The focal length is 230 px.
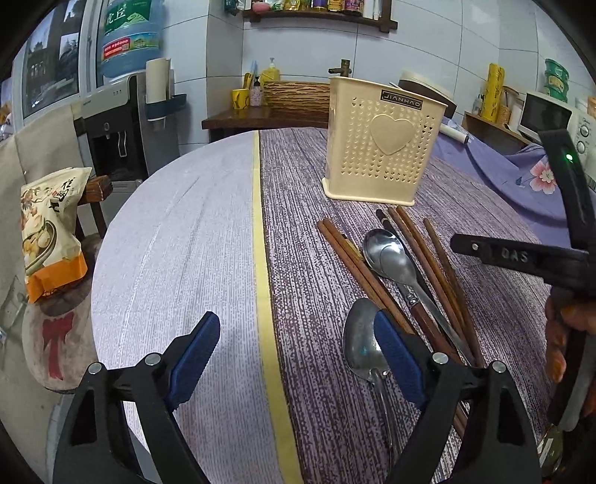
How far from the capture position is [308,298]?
172mm

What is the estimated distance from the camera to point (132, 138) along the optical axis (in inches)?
22.66

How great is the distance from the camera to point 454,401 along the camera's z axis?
4.6 centimetres

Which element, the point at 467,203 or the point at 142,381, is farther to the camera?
the point at 467,203

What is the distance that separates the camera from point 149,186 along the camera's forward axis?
300 millimetres

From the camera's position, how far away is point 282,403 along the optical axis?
11.2 centimetres

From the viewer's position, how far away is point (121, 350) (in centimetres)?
11.9

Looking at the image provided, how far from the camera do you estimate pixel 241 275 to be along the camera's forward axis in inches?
7.28

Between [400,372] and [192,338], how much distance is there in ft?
0.29

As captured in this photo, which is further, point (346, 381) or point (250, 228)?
point (250, 228)

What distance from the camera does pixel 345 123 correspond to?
0.22 metres

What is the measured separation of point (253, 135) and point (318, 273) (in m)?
0.42

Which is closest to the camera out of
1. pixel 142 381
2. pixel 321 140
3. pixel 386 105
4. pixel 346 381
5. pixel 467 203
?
pixel 142 381

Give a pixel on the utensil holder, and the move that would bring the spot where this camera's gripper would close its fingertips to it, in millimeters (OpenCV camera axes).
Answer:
(380, 143), offset (96, -159, 103)

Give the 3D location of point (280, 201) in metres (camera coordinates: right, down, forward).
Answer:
(-0.021, -0.060, 0.274)

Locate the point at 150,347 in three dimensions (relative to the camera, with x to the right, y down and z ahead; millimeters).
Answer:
(-104, 69, 126)

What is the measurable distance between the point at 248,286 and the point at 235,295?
1.3 cm

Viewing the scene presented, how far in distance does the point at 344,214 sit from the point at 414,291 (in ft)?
0.41
